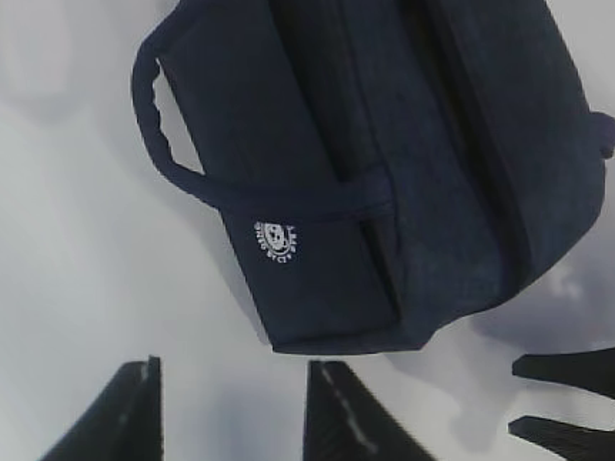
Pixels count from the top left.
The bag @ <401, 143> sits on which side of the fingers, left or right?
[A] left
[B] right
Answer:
B
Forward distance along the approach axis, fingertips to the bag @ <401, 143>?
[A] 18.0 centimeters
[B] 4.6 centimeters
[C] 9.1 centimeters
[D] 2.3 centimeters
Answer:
A
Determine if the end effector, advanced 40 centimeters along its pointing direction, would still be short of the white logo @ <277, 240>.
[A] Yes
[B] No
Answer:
B
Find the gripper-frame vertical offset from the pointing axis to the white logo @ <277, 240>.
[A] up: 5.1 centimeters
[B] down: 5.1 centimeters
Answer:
B
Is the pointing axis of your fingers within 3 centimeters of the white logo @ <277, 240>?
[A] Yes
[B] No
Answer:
B
